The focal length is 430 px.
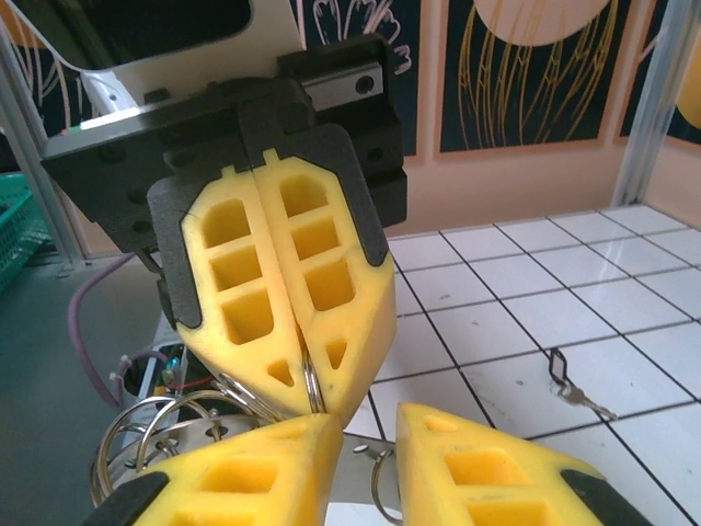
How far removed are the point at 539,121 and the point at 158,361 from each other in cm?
71.0

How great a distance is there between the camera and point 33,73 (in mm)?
579

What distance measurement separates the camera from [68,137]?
11.2 centimetres

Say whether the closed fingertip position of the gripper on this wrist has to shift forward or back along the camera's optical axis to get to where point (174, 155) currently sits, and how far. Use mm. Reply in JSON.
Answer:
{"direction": "forward", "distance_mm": 18}

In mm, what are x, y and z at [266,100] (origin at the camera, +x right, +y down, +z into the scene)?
(-22, -44, 113)

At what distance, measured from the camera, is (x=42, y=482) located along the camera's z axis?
0.364 m

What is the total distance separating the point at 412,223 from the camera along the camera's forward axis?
0.794m

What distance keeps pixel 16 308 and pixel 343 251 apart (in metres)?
0.670

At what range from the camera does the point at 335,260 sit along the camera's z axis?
9.9cm

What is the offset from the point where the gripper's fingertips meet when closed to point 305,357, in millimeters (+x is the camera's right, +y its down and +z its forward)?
(-12, -15, 1)

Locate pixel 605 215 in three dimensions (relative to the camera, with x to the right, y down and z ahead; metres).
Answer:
(0.451, -0.093, 0.760)

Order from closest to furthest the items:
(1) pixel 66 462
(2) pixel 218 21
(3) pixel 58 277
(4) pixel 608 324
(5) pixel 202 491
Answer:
(5) pixel 202 491 → (2) pixel 218 21 → (1) pixel 66 462 → (4) pixel 608 324 → (3) pixel 58 277

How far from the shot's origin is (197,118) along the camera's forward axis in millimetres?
112

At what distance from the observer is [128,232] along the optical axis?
13.5 cm

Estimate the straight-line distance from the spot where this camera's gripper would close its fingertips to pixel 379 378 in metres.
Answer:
0.368

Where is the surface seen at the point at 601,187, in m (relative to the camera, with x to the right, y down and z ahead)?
(0.495, -0.156, 0.843)

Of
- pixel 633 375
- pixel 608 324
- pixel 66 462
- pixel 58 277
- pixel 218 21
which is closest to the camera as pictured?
pixel 218 21

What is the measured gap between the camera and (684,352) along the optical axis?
0.462 metres

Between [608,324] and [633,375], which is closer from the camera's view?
[633,375]

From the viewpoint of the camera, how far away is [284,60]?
127 millimetres

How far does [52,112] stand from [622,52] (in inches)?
35.35

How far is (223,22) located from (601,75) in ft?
2.745

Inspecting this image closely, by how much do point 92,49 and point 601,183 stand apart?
0.937 m

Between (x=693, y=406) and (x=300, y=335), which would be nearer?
(x=300, y=335)

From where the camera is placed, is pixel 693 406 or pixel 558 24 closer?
pixel 693 406

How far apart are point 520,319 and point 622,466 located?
0.648 feet

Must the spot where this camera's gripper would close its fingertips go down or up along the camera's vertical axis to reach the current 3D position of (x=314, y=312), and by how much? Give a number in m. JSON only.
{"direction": "up", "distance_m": 0.024}
